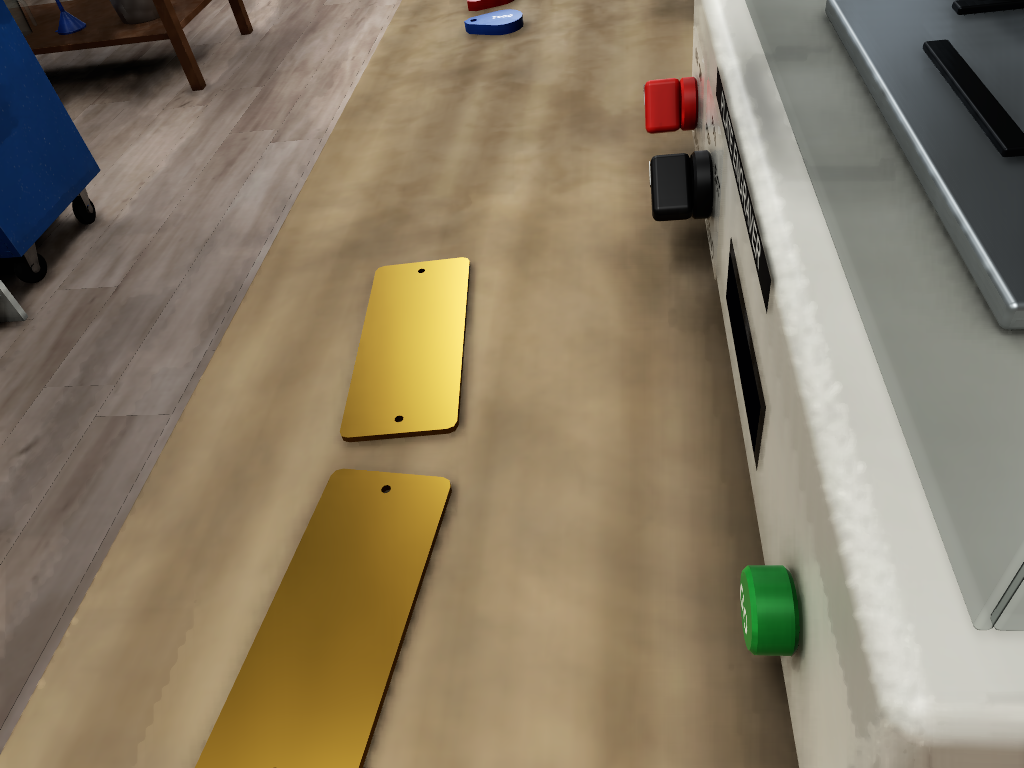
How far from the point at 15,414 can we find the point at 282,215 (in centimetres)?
89.5

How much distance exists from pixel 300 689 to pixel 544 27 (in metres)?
0.548

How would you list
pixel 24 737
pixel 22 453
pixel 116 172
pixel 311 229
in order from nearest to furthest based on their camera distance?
pixel 24 737 → pixel 311 229 → pixel 22 453 → pixel 116 172

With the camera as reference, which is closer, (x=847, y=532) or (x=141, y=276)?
(x=847, y=532)

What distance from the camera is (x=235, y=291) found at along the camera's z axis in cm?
201.0

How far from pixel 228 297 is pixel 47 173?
69.8cm

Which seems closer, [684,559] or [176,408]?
[684,559]

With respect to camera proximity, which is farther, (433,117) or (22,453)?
(22,453)

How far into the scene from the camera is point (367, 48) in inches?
123.95

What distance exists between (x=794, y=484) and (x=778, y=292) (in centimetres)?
5.1

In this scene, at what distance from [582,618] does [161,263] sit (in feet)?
7.269

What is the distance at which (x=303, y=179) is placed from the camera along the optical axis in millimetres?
2405

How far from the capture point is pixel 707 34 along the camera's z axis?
337 millimetres

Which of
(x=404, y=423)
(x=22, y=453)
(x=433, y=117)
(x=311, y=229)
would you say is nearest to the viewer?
(x=404, y=423)

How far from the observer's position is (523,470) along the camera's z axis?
11.50 inches

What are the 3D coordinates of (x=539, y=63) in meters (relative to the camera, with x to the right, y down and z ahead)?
(0.021, -0.240, 0.565)

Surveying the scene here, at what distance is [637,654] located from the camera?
0.234 m

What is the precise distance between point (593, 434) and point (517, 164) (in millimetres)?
225

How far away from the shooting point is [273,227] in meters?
2.220

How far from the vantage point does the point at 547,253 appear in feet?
1.284

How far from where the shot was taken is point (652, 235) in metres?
0.390

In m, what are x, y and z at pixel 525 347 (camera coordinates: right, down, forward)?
(0.006, -0.017, 0.342)

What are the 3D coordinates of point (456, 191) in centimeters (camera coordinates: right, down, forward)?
(-3.3, -11.4, 44.9)
